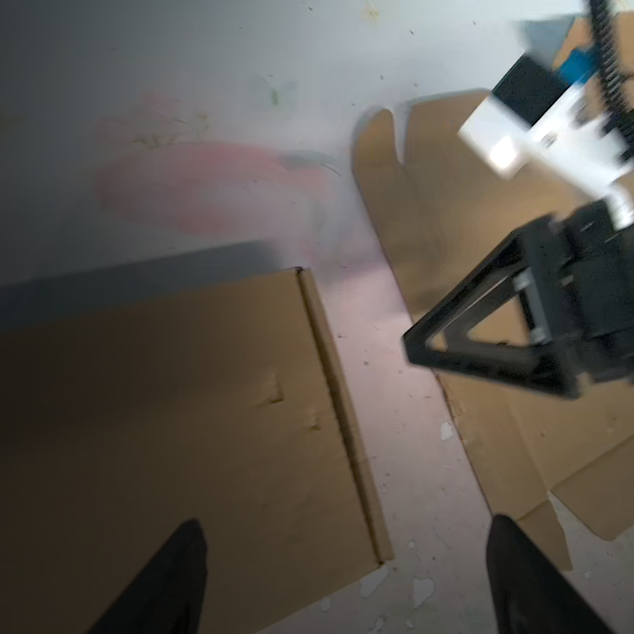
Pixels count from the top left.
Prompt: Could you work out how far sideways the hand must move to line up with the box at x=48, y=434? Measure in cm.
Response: left by 13.4 centimetres

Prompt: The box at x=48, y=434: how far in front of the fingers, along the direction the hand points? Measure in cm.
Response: around 8.8 centimetres

